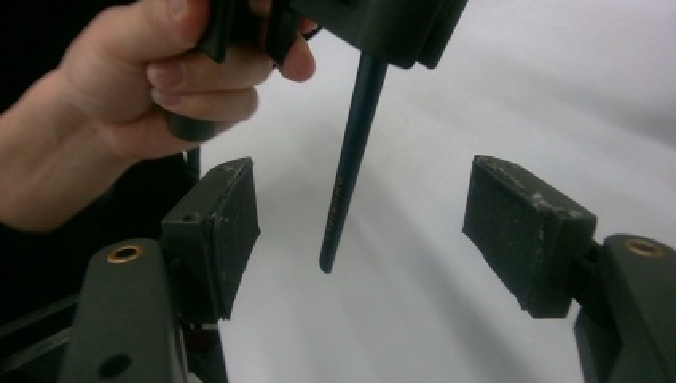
Q1. At what distance from the camera does pixel (412, 99) appear?
A1. 0.277m

Q2. At what distance from the camera does pixel (491, 23) appear?
A2. 0.281m

Q3. At what distance from the camera does pixel (228, 268) appear?
A3. 0.082m

Q4. At what distance from the camera does pixel (227, 110) appear?
A4. 0.162m

Q5. At what distance from the camera does pixel (432, 101) appear?
A5. 0.263m

Q6. At what distance from the camera does pixel (668, 128) appear?
A6. 0.164m

Q7. Depth to pixel (600, 43), please.
A7. 0.213m

